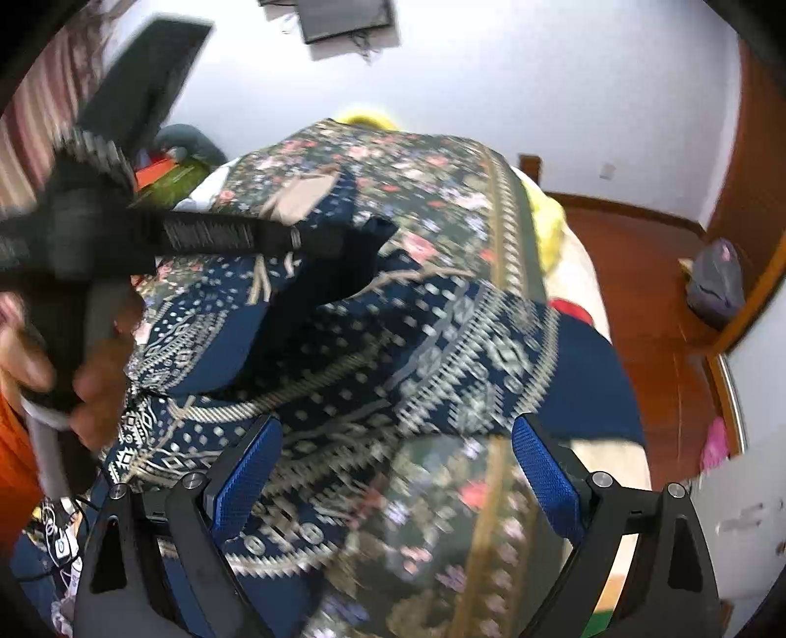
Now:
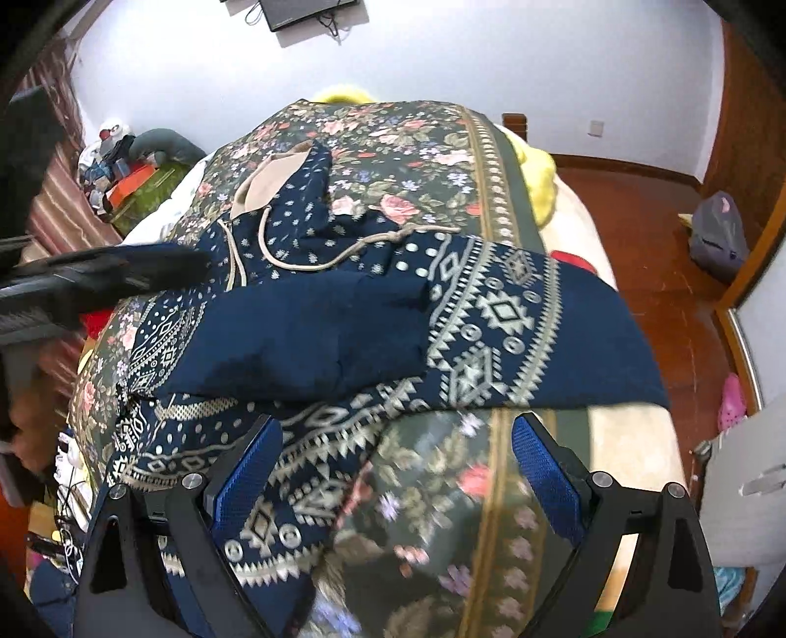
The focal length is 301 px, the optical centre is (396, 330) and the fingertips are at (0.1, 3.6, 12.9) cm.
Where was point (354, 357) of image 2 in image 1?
[375, 381]
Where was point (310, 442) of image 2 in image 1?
[332, 453]
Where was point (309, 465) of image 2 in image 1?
[332, 472]
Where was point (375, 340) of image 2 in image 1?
[394, 368]
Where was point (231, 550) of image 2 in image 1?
[252, 545]
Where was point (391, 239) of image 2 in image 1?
[413, 278]
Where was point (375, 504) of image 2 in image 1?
[385, 510]
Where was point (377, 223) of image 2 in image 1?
[400, 261]
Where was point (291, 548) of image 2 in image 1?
[312, 544]
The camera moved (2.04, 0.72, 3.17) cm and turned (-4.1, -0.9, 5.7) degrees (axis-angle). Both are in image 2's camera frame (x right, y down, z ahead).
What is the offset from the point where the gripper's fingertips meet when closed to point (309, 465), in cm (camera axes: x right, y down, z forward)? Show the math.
In image 1: (332, 472)
Lens distortion: too large to triangulate
Estimated depth ≈ 16.5 cm
Right of the camera ≈ -5.3 cm
Down from the camera ≈ 8.2 cm
From the fingertips = (right, down, depth) − fingertips = (-5.3, 8.2, 16.5) − (0.1, 3.6, 12.9) = (-5.4, 4.6, 3.6) cm
Is that point where the fingertips would close? no
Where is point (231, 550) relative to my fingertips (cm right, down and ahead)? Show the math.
In image 1: (252, 545)
Lens distortion: too large to triangulate
Estimated depth ≈ 12.5 cm
Right of the camera ≈ -9.9 cm
Down from the camera ≈ 13.3 cm
From the fingertips = (right, down, depth) − fingertips = (-9.9, 13.3, 12.5) − (0.1, 3.6, 12.9) = (-10.0, 9.7, -0.4) cm
Is that point where the fingertips would close? no
